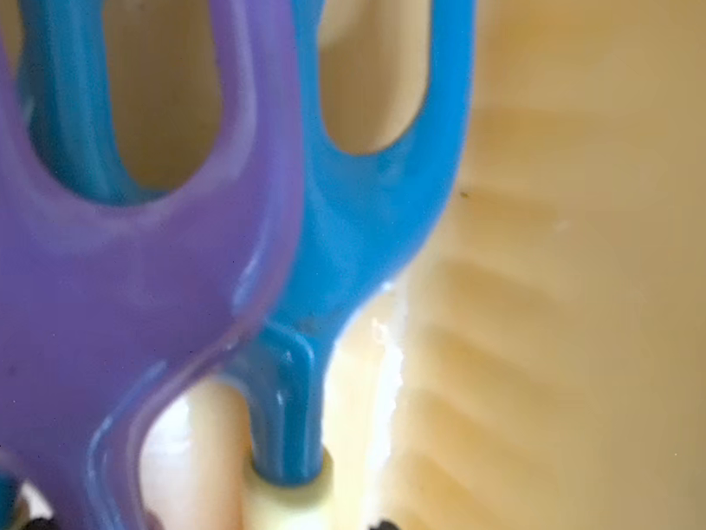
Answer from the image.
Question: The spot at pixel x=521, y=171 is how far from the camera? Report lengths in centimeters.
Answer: I'd estimate 13 cm.

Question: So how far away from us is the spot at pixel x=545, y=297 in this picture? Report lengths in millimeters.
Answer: It's about 126 mm away.

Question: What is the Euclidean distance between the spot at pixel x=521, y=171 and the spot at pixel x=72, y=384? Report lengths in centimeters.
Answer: approx 9 cm

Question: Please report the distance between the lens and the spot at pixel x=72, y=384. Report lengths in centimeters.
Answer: 6 cm or so.

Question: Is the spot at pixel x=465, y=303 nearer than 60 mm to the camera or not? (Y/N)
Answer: N.

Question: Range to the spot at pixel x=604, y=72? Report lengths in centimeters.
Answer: 11 cm from the camera.

